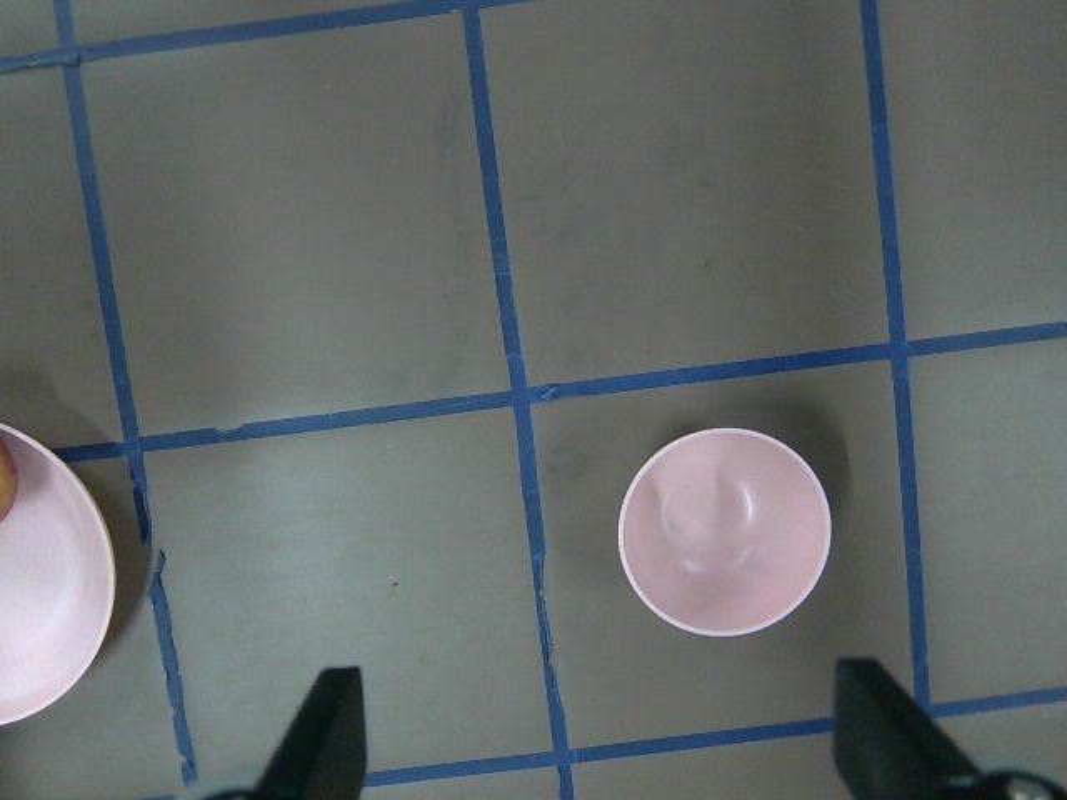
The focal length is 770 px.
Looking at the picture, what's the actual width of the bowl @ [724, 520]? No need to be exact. Around 121 millimetres
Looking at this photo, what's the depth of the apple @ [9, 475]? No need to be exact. Around 459 millimetres
